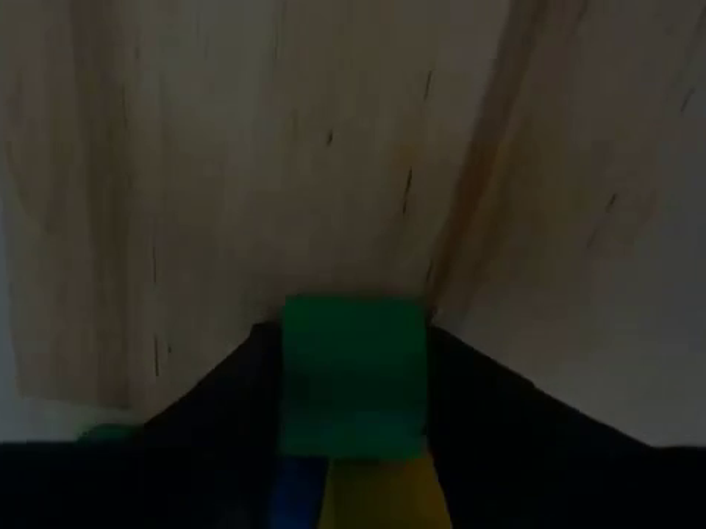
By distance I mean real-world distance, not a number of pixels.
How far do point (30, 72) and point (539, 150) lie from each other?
94mm

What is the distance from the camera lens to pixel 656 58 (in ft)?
0.287

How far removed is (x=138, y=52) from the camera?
8.0 centimetres

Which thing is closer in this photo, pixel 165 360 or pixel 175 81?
pixel 175 81

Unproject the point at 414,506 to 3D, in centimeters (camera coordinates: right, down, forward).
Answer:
(1.2, 4.7, 9.4)

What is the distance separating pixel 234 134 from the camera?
0.087 meters

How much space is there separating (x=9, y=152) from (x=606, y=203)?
4.56 inches

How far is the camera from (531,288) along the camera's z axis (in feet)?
0.343

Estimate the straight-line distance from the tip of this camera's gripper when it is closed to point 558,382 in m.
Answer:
0.048

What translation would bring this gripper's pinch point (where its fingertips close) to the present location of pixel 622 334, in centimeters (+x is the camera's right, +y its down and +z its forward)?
(5.9, -0.5, 0.1)

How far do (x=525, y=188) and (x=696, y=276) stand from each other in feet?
0.145

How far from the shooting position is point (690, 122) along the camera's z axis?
0.093m

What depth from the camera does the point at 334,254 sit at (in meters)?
0.098

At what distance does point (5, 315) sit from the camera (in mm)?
98

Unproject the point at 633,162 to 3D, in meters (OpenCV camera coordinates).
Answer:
(0.053, -0.019, 0.095)

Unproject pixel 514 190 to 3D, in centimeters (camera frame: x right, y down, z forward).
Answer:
(3.1, -1.4, 9.5)

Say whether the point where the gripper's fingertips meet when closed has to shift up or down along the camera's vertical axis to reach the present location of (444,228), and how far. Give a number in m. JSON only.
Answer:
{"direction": "up", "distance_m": 0.027}

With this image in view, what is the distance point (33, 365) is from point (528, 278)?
0.371 feet

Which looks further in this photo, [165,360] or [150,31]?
[165,360]

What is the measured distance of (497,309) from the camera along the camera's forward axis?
106 millimetres

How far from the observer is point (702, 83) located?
9.0 cm

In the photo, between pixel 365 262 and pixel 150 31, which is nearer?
pixel 150 31

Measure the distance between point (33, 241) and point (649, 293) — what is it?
13.0 cm

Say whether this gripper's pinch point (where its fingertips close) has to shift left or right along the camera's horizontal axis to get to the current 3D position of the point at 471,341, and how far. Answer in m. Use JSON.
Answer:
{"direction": "right", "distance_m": 0.026}

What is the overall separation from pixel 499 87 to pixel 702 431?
10.2cm
